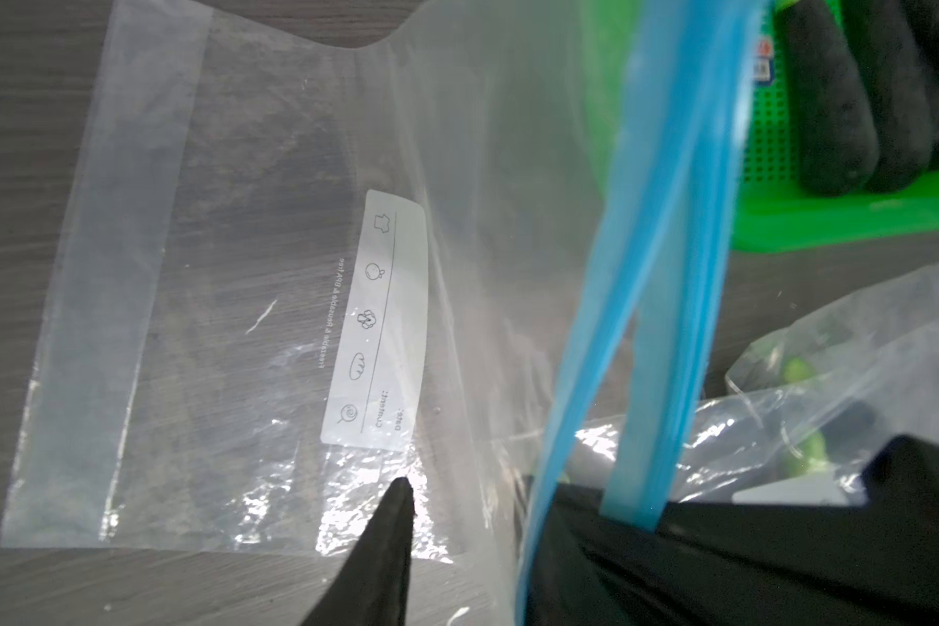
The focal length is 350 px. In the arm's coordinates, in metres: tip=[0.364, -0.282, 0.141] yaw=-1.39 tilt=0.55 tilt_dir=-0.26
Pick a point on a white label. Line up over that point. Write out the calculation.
White label: pixel (370, 411)
Where the gripper would land: (407, 396)
Error right in the image ~ -0.022 m
Error up in the image ~ -0.007 m
Image right, in the arm's axes = (cos(yaw), sin(yaw)) = (cos(-1.39), sin(-1.39)) = (0.180, -0.984)
Image up, in the arm's axes = (-sin(yaw), cos(yaw)) = (0.984, 0.180)
Move = error right * image right + error up * image up = -0.022 * (0.180, -0.984) + (-0.007) * (0.984, 0.180) = (-0.011, 0.020) m
New position = tip + move = (0.364, -0.282) + (-0.011, 0.020) = (0.353, -0.262) m
Length of the move = sqrt((-0.011)**2 + 0.020**2) = 0.023 m
Lined up before moving (within 0.02 m)? 0.023 >= 0.02, so no
